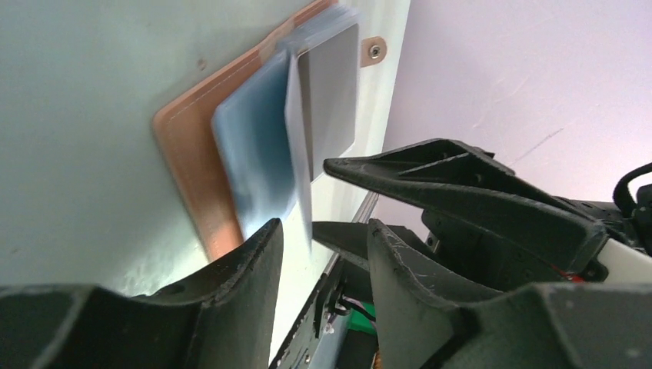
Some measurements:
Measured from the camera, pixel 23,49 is 0.065 meters away.
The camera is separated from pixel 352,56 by 0.194 meters.
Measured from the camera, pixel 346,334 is 0.802 meters away.
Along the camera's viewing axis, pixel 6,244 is 0.071 meters out.
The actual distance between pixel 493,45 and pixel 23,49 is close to 0.662 meters.
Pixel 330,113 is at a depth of 0.198 meters.
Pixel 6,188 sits 0.068 meters from the camera.
